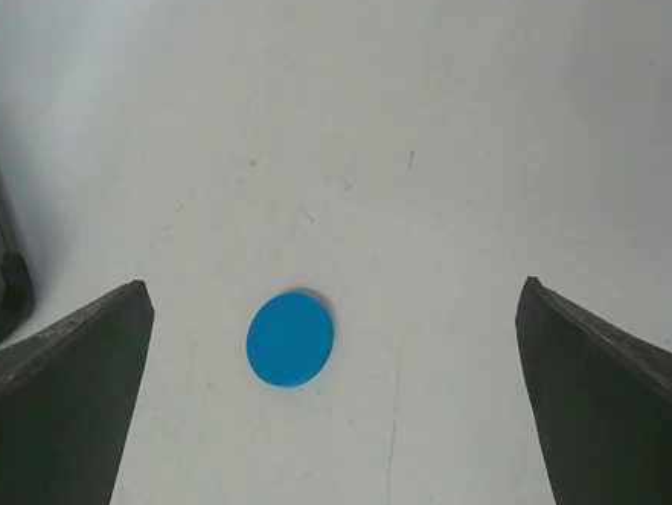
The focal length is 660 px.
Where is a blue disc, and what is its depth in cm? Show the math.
Location: (290, 334)
Opposite edges: (290, 293), (290, 386)
Size in pixels = 386 - 293 = 93 px
Actual size ≈ 4.9 cm
Depth = focal length × actual size / size in pixels = 660 × 4.9 / 93 = 34.8 cm
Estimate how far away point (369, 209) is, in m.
0.36
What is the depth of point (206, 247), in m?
0.40
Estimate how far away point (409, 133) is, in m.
0.37
